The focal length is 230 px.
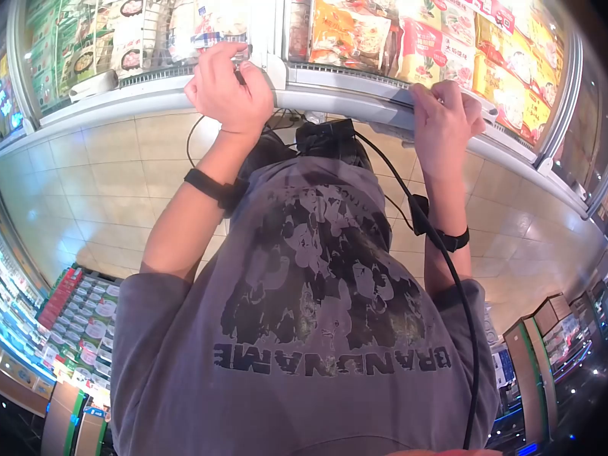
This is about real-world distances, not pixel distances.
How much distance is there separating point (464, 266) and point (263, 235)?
0.985 ft

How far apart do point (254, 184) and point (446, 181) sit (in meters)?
0.36

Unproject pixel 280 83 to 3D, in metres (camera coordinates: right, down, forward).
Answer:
(-0.026, -0.191, 0.266)

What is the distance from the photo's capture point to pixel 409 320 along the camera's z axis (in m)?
0.22

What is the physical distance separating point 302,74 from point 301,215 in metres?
0.20

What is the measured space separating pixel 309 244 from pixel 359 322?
0.368 ft

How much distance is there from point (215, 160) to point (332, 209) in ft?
0.64

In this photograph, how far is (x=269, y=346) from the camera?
175mm

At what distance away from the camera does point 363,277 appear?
0.870ft

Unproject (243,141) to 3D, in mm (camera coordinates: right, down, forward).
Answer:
(-80, -118, 294)

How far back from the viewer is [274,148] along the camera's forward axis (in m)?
0.58

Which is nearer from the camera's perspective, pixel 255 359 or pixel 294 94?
pixel 255 359

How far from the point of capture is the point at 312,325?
0.655 ft

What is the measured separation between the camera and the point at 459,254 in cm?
28.8

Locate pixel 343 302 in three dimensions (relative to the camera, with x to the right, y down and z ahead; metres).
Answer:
(0.042, 0.076, 0.231)

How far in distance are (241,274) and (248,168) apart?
34.4cm

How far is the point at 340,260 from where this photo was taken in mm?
287

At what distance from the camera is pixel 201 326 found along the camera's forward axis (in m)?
0.19

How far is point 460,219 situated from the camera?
0.28 meters
